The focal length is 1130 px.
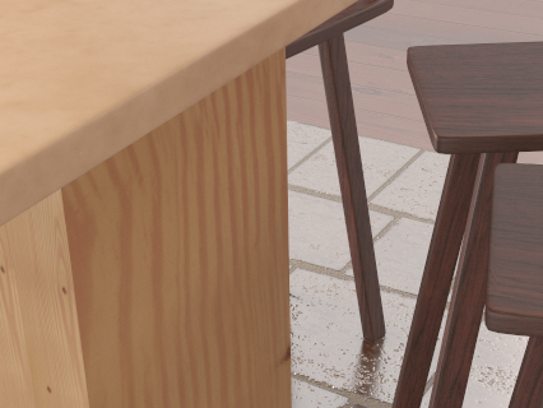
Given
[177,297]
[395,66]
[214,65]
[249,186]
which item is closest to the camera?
[214,65]

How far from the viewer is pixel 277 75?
5.76 feet

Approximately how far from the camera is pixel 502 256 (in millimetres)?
1409

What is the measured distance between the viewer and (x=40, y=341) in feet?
4.94

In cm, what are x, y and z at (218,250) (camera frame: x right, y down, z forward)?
(-8, 7, 172)

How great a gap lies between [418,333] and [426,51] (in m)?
0.57

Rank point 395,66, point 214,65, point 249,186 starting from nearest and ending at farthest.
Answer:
1. point 214,65
2. point 249,186
3. point 395,66

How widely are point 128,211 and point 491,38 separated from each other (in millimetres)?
3275

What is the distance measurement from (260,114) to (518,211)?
43 cm

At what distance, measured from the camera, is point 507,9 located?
4.82 meters

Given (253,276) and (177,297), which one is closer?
(177,297)

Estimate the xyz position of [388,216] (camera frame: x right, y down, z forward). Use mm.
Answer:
(332, 36, 3278)

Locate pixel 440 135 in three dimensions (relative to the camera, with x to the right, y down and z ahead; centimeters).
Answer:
(25, -10, 172)

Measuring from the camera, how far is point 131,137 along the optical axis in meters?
0.86

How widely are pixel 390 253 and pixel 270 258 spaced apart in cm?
126

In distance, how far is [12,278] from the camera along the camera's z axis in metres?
1.48

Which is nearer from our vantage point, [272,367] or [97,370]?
[97,370]

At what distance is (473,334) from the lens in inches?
77.1

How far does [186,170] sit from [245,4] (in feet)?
1.92

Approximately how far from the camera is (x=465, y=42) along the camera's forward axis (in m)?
4.50

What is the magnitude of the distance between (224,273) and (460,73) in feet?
1.77

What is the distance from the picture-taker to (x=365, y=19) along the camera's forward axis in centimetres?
226

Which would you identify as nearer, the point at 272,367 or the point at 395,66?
the point at 272,367
